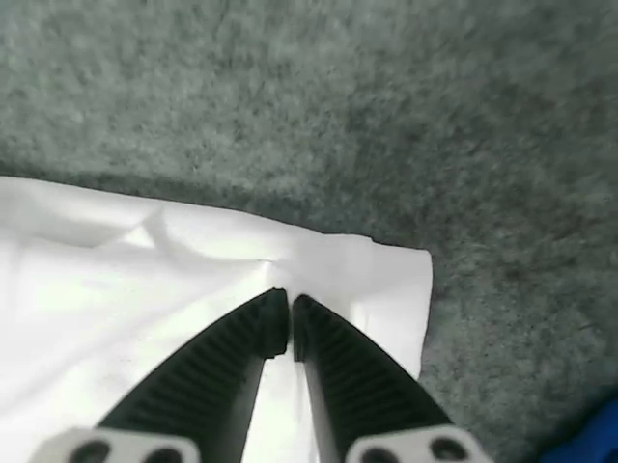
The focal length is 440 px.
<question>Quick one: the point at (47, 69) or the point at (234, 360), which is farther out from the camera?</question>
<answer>The point at (47, 69)</answer>
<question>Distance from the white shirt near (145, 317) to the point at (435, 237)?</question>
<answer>99 mm</answer>
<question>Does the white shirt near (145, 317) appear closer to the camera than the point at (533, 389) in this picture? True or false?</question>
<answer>True</answer>
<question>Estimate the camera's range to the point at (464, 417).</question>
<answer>169 mm</answer>
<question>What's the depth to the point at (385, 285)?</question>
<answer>141 mm</answer>
